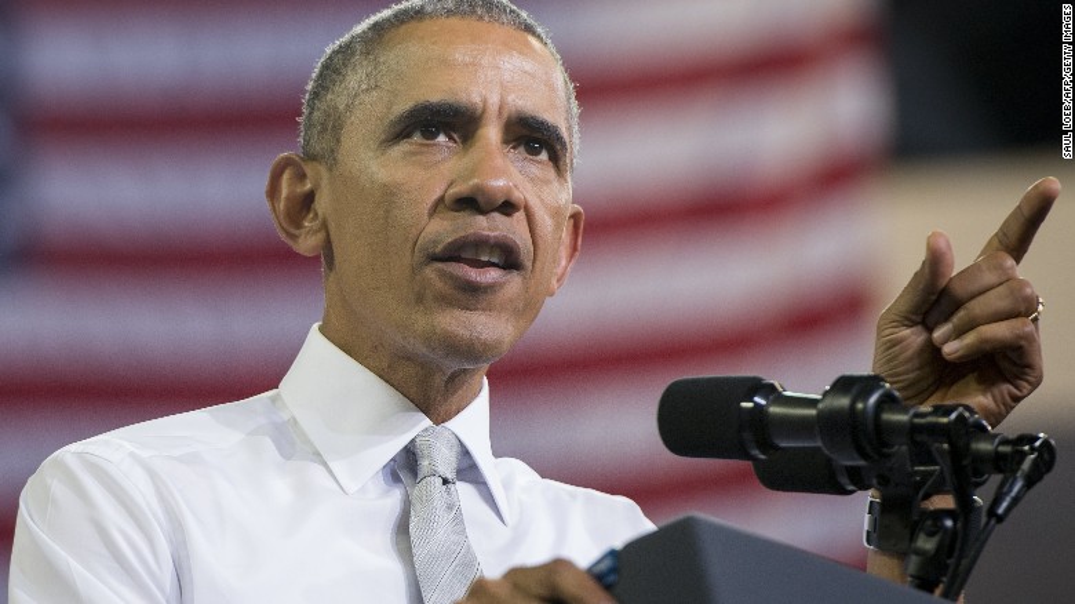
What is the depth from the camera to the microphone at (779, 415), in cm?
484.1
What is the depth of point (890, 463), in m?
4.821
